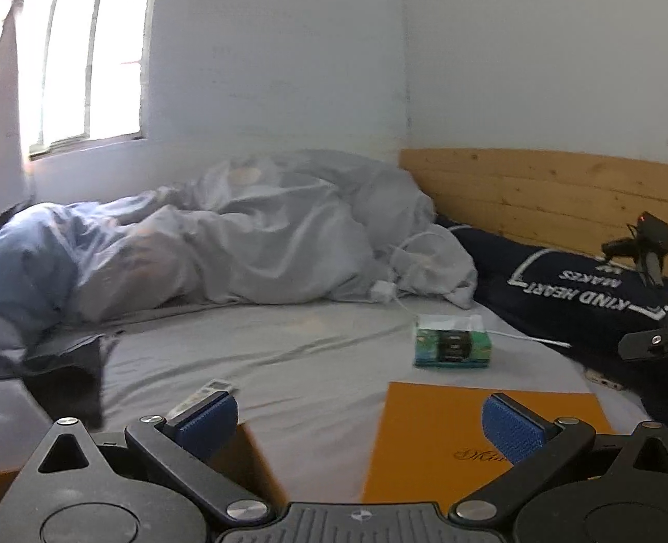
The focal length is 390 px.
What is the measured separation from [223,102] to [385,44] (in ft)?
2.402

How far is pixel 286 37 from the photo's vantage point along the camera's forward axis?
51.36 inches

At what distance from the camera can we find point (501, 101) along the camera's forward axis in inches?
43.50

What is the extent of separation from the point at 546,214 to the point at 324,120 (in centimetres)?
89.9

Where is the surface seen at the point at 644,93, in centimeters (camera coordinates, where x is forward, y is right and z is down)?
(65.3, 75.1, -47.2)

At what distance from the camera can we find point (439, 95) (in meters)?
1.374

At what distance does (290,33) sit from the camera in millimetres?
1306

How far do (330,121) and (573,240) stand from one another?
3.263 ft

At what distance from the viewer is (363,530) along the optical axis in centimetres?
5.2

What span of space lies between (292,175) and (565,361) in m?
0.865

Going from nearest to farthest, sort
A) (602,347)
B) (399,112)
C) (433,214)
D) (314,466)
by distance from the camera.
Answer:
(314,466), (602,347), (433,214), (399,112)

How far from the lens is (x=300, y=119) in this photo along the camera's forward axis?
1407 mm

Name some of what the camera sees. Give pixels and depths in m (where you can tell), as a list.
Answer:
- green tissue box (452, 348): 0.583 m
- open orange box (254, 461): 0.287 m
- flat orange lid (431, 420): 0.394 m
- white remote control (204, 392)

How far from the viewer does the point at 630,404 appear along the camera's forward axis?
426mm

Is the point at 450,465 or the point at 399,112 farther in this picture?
the point at 399,112

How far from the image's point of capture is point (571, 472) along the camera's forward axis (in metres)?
0.069

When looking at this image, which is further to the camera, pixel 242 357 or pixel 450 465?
pixel 242 357

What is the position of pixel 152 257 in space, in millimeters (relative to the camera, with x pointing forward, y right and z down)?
(838, -426, -41)
